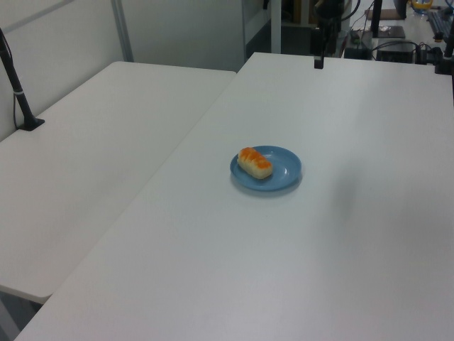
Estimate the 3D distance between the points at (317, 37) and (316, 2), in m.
0.07
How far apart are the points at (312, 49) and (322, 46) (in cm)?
2.7
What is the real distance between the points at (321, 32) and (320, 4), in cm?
5.9
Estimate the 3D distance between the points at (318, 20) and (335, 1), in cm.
5.3
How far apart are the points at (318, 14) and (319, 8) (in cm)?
1.3
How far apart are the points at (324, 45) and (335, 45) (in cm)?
9.4
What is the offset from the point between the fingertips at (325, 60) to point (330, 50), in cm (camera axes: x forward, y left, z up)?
2.5, -1.8, 3.0
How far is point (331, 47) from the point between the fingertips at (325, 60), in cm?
4.5
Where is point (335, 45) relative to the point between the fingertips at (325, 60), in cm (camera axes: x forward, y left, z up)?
1.1, -2.7, 3.8
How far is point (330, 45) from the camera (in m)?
1.08
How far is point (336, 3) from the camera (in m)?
0.95
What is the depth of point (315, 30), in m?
0.96
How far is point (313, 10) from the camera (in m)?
0.97
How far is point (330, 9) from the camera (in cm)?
95.2
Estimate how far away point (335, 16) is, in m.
0.96
